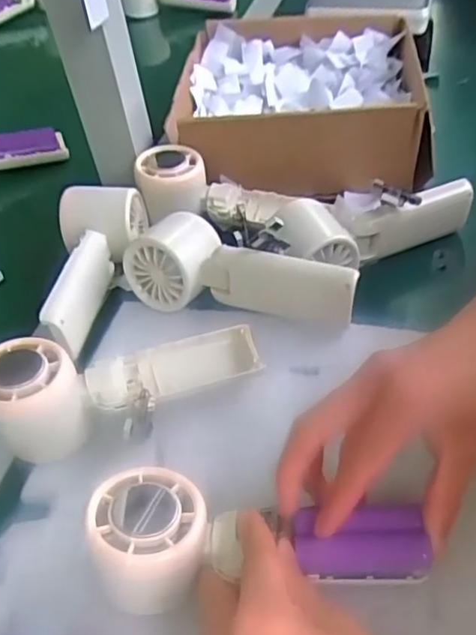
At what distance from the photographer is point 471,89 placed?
69.4 centimetres

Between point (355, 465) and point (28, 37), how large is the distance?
90.8 centimetres

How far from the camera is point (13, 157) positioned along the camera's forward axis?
2.041 ft

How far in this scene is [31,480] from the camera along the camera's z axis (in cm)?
33.2

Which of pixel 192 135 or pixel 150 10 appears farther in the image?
pixel 150 10

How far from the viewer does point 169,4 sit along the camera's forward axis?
0.933 m

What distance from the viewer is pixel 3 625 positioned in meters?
0.259

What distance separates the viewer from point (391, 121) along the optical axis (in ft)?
1.649

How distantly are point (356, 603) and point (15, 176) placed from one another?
21.60 inches

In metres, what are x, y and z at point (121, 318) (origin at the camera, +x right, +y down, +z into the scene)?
(-0.084, 0.009, 0.439)

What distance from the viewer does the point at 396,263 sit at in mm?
462

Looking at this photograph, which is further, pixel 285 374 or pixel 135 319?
pixel 135 319

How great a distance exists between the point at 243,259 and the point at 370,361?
0.545 feet

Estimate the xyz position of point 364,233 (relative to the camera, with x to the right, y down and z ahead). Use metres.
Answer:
(0.096, -0.054, 0.441)

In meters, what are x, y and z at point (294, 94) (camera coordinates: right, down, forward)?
(0.058, -0.195, 0.603)

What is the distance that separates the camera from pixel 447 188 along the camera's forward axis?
0.461m

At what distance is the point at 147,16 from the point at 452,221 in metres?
0.628

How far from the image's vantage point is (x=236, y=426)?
36.4cm

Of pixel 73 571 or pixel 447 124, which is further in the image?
pixel 447 124

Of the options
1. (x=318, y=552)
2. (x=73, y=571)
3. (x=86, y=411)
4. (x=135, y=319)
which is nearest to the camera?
(x=318, y=552)

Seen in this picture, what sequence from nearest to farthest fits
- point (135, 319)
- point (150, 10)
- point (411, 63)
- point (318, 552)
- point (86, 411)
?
point (318, 552)
point (86, 411)
point (135, 319)
point (411, 63)
point (150, 10)

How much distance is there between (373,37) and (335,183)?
0.605ft

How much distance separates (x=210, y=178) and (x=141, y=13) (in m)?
0.512
